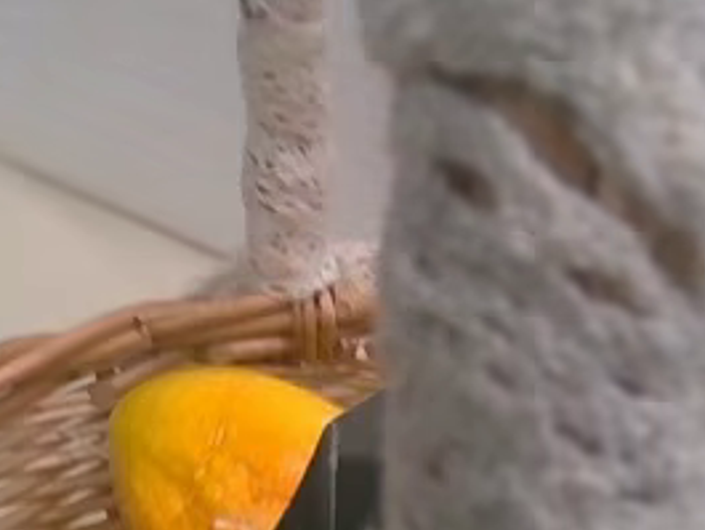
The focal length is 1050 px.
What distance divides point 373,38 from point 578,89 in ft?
0.040

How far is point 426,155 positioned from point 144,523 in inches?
5.92

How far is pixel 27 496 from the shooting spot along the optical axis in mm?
213

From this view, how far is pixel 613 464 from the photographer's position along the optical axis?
51 millimetres

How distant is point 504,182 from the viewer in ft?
0.174

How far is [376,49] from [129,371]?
173 mm

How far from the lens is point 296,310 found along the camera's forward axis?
0.227 metres

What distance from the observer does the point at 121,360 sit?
22.1 centimetres

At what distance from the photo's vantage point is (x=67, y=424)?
218 millimetres

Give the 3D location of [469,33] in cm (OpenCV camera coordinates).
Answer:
(0.6, -1.2, 5.4)

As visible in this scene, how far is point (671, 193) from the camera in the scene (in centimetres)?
5.3

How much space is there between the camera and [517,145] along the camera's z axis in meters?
0.053

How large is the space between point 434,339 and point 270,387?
0.152 m

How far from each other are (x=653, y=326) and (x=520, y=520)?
0.012 metres

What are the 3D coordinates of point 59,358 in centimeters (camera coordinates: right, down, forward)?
(-6.0, 1.9, 21.4)

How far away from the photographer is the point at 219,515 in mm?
186

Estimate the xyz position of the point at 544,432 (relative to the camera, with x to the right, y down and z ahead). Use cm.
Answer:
(0.9, 0.8, 5.2)
